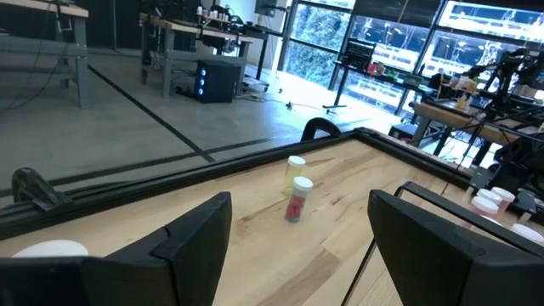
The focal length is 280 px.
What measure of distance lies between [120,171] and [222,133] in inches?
41.78

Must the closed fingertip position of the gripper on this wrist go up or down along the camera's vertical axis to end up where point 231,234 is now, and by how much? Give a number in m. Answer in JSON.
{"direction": "down", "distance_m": 0.077}

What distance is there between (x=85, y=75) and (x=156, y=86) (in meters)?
1.09

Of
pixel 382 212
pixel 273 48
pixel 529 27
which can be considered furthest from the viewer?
pixel 273 48

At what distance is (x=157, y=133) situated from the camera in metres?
2.25

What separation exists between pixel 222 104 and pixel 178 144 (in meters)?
1.23

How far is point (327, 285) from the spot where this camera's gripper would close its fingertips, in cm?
23.1

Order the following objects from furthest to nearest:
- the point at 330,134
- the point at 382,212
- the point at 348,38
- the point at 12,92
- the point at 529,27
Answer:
the point at 348,38 → the point at 529,27 → the point at 12,92 → the point at 330,134 → the point at 382,212

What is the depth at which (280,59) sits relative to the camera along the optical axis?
4947 mm

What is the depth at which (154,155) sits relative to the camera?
195.0 centimetres

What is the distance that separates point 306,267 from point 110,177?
1607 mm

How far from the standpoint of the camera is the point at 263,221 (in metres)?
0.37

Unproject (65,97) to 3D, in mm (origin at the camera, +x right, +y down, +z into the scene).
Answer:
(-1893, -521, 2462)

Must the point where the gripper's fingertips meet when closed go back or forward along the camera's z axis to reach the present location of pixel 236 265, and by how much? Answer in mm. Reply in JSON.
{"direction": "forward", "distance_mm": 185}

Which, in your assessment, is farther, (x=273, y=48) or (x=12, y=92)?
(x=273, y=48)

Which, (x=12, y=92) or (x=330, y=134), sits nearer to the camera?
(x=330, y=134)

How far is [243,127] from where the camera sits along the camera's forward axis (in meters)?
2.84

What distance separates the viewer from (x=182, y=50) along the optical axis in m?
3.19

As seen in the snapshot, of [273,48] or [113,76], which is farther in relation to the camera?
[273,48]

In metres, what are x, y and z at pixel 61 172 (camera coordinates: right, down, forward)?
(-1.194, 0.101, 1.528)

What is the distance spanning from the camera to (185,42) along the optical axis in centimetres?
329.0

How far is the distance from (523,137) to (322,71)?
4205 millimetres

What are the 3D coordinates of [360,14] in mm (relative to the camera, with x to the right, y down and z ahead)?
(1225, -1998, 3875)

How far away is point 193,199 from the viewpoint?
0.38 metres

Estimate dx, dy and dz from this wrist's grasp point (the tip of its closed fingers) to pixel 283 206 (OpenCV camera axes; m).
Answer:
(0.004, 0.059, 0.305)

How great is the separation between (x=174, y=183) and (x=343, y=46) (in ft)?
13.65

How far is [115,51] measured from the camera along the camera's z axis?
4043 millimetres
